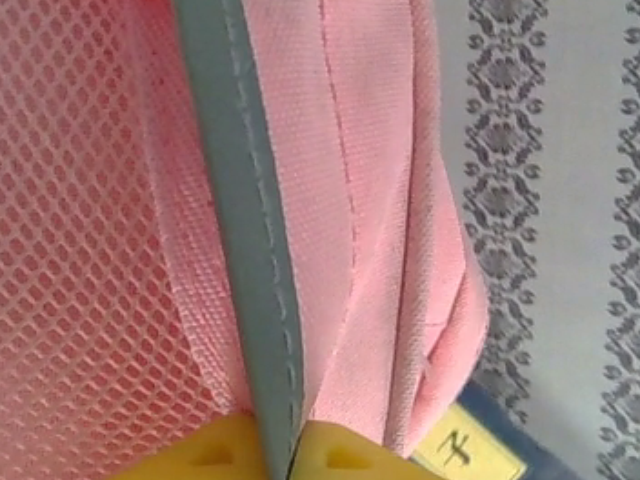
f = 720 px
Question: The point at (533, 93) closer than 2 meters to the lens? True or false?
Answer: True

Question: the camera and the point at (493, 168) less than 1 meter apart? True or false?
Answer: True

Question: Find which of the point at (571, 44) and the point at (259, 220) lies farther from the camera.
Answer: The point at (571, 44)

